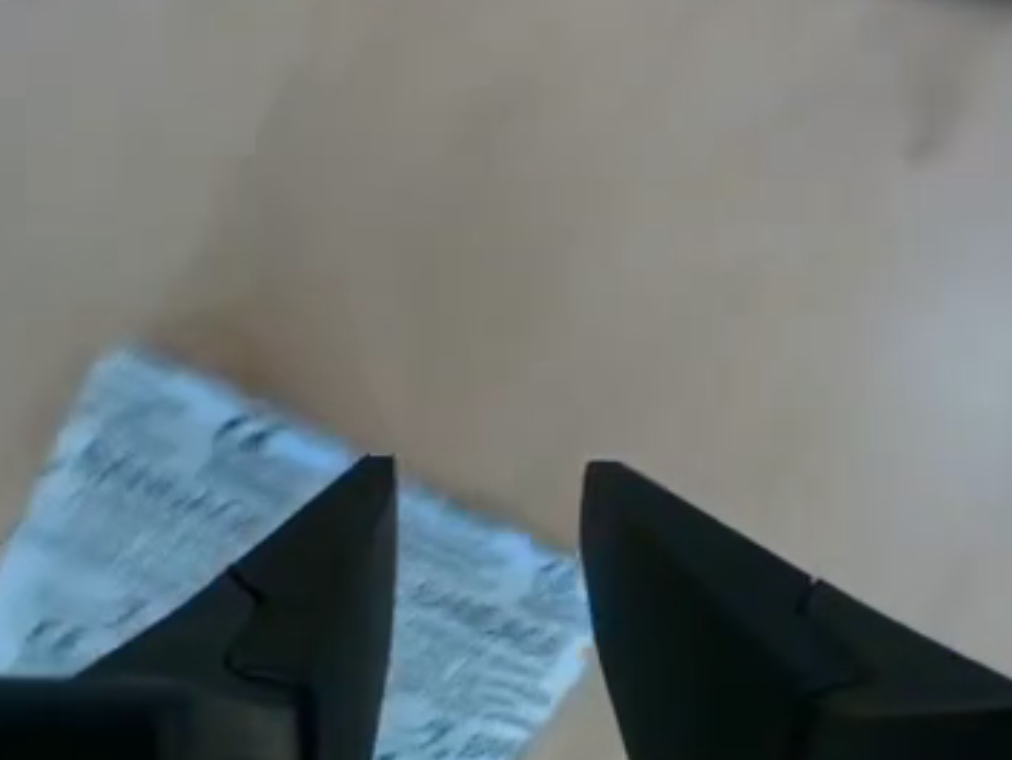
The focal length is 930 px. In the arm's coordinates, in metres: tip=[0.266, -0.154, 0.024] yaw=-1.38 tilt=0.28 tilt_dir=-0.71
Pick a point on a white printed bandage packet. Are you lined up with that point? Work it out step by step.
White printed bandage packet: pixel (184, 468)
Going straight down, the gripper lands at: (422, 426)
Offset right in the image ≈ -0.035 m
Offset up in the image ≈ -0.004 m
Image right, in the arm's axes = (cos(yaw), sin(yaw)) = (cos(-1.38), sin(-1.38)) = (0.190, -0.982)
Image up, in the arm's axes = (-sin(yaw), cos(yaw)) = (0.982, 0.190)
Move = offset right × image right + offset up × image up = -0.035 × (0.190, -0.982) + (-0.004) × (0.982, 0.190) = (-0.011, 0.034) m
Target = tip + move = (0.266, -0.154) + (-0.011, 0.034) = (0.255, -0.120) m
Length of the move = √((-0.011)² + 0.034²) = 0.036 m
Lined up (within 0.02 m)? 0.036 ≥ 0.02, so no
